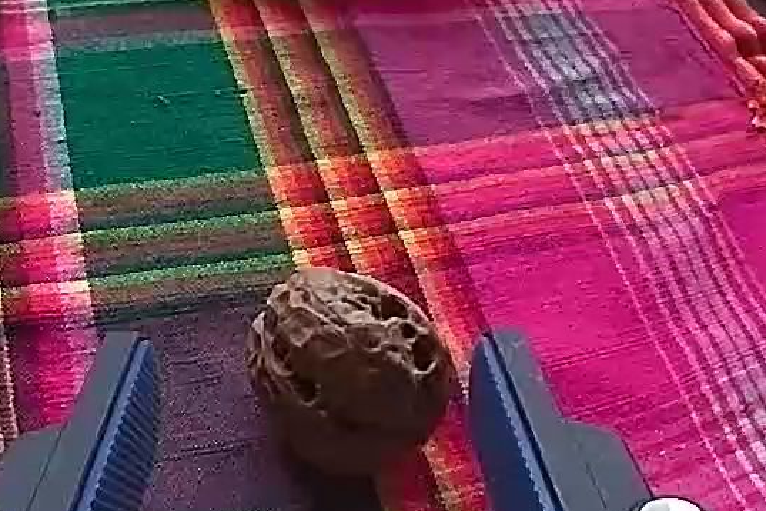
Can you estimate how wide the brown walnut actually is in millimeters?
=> 31
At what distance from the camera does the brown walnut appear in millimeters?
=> 117
